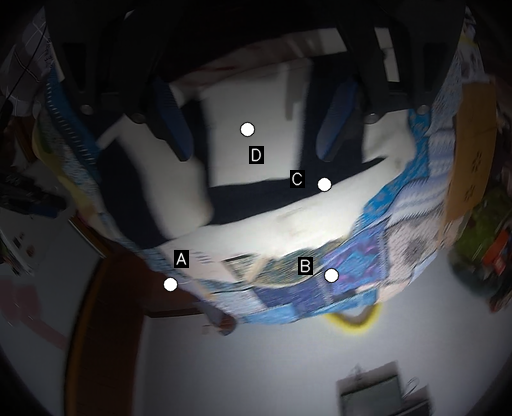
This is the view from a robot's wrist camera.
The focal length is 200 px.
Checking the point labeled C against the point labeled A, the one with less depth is the point labeled C.
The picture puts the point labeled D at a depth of 0.19m.
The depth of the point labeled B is 0.49m.
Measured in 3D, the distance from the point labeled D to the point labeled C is 0.12m.
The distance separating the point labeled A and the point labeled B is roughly 1.38m.
